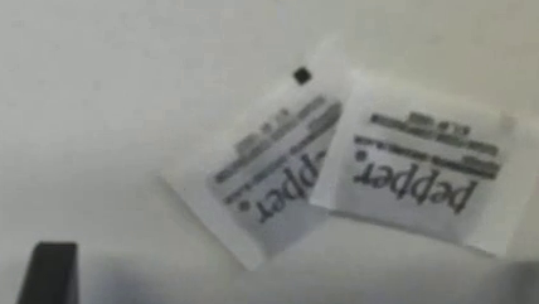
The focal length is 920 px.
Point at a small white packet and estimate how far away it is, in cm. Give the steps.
Position in the image: (437, 159)
Edge pixels: (333, 137), (530, 191)
Apparent size = sqrt((530 - 333)**2 + (191 - 137)**2) = 204 px
Real size ~ 3.8 cm
Depth = focal length * real size / apparent size = 920 * 3.8 / 204 = 17.1 cm
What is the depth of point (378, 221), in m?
0.171
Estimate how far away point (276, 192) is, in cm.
16.9
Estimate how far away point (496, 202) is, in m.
0.169
